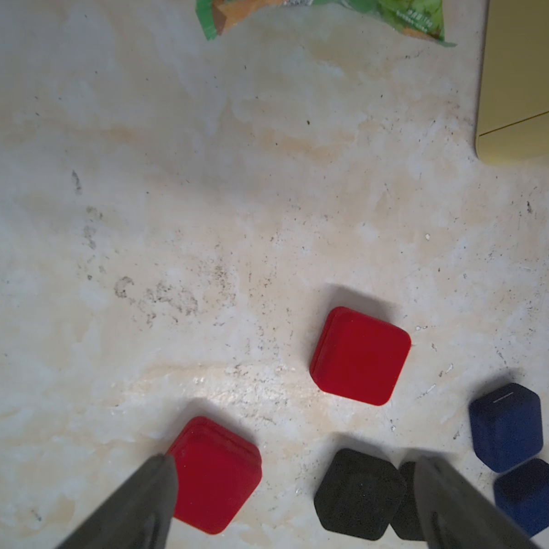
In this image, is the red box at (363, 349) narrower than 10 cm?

yes

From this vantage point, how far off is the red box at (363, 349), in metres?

roughly 0.201 m

